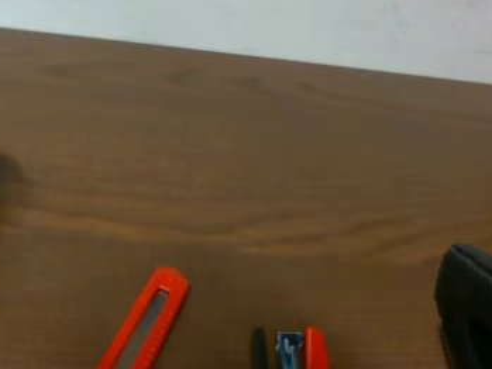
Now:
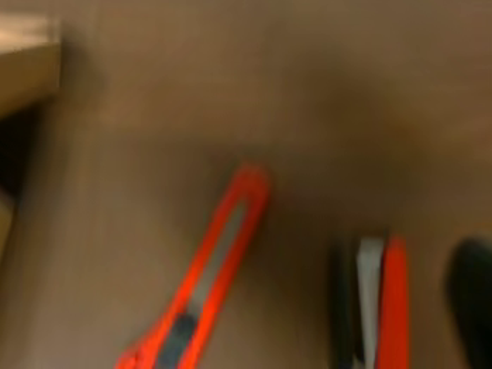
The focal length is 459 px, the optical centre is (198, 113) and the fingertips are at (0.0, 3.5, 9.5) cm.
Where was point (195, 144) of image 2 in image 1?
[114, 245]
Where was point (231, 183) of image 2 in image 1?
[151, 279]
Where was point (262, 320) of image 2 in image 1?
out of view
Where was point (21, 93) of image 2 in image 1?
out of view
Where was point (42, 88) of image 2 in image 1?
out of view
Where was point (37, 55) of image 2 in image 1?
out of view
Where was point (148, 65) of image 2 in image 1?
[76, 177]
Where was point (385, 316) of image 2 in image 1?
out of view
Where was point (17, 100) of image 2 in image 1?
out of view
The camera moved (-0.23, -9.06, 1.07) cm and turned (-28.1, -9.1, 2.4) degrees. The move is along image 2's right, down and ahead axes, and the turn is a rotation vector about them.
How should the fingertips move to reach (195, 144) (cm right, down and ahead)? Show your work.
Same point in image 1: (114, 245)
Lens distortion: small
Without the rotation = (114, 245) rotated by (28.1, 9.1, -2.4) degrees = (191, 16)
Parallax in y = 16 − 144 = -128 px
Pixels from centre = 16 − 113 = -97 px
Depth = (focal length × move down − pixels from centre × move ahead) ÷ parallax = (459 × (-9.06) − (-97) × 1.07) ÷ (-128) = (-4158.54 − (-103.79)) ÷ (-128) = -4054.75 ÷ (-128) = 31.7 cm
Right of the camera = (x − centre x) × depth ÷ focal length = (195 − 198) × 31.7 ÷ 459 = -0.2 cm
Down from the camera = (y − centre y) × depth ÷ focal length = (144 − 113) × 31.7 ÷ 459 = 2.1 cm
From the fingertips = (right, down, depth) − fingertips = (-0.2, 2.1, 31.7) − (0.0, 3.5, 9.5) = (-0.2, -1.4, 22.2) cm
Would the fingertips close on that exact spot? no
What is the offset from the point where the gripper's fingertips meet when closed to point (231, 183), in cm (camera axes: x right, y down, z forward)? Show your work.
Same point in image 1: (151, 279)
Lens distortion: small
Without the rotation = (151, 279) rotated by (28.1, 9.1, -2.4) degrees = (228, 46)
Parallax in y = 46 − 183 = -137 px
Pixels from centre = 46 − 113 = -67 px
Depth = (focal length × move down − pixels from centre × move ahead) ÷ parallax = (459 × (-9.06) − (-67) × 1.07) ÷ (-137) = (-4158.54 − (-71.69)) ÷ (-137) = -4086.85 ÷ (-137) = 29.8 cm
Right of the camera = (x − centre x) × depth ÷ focal length = (231 − 198) × 29.8 ÷ 459 = 2.1 cm
Down from the camera = (y − centre y) × depth ÷ focal length = (183 − 113) × 29.8 ÷ 459 = 4.5 cm
From the fingertips = (right, down, depth) − fingertips = (2.1, 4.5, 29.8) − (0.0, 3.5, 9.5) = (2.1, 1.0, 20.3) cm
Would the fingertips close on that exact spot? no
